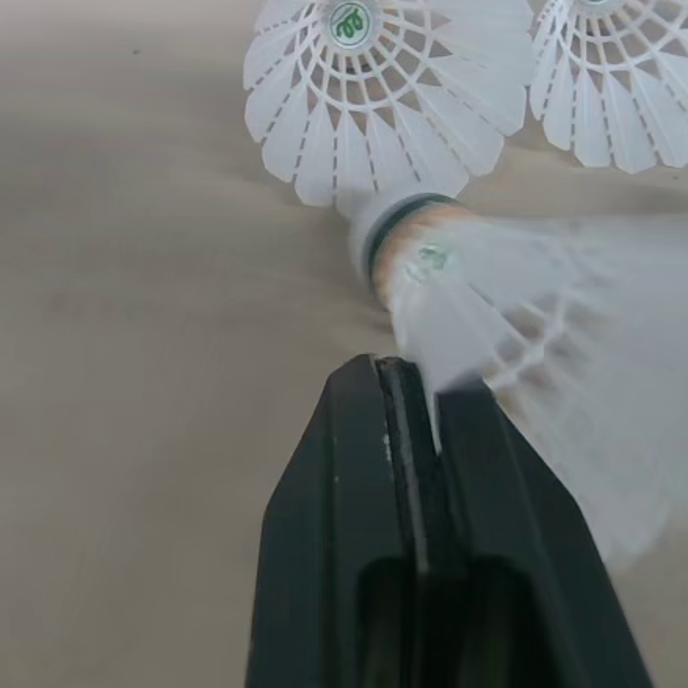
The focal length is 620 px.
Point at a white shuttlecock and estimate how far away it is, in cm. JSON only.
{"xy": [391, 68], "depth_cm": 15.4}
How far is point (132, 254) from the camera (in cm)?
14.1
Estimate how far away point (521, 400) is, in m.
0.109
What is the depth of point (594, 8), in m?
0.168
